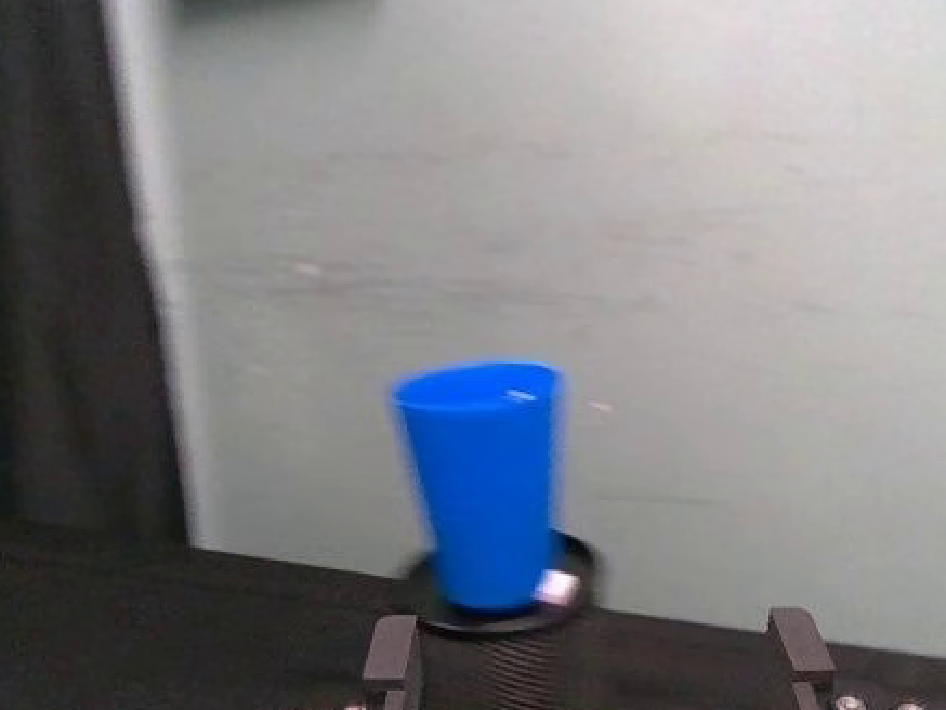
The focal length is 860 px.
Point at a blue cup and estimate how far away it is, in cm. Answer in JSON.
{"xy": [479, 421], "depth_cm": 28.4}
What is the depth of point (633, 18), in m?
0.718
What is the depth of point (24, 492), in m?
0.878
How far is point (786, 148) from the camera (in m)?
0.692
